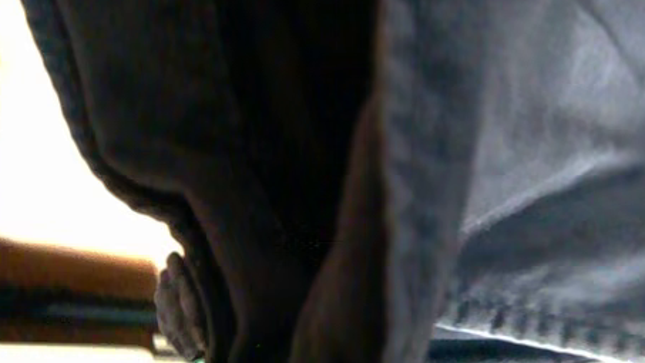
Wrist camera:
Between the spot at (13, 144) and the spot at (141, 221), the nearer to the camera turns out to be the spot at (13, 144).
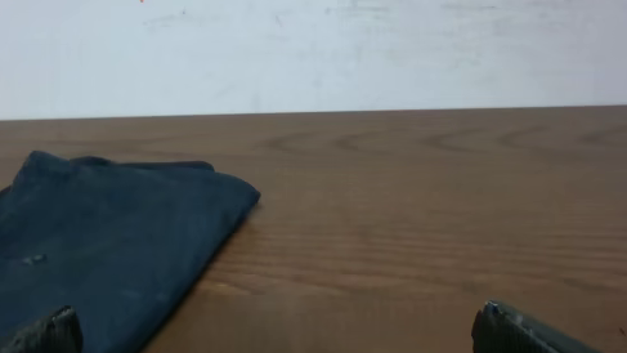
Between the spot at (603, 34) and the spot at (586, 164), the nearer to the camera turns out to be the spot at (586, 164).
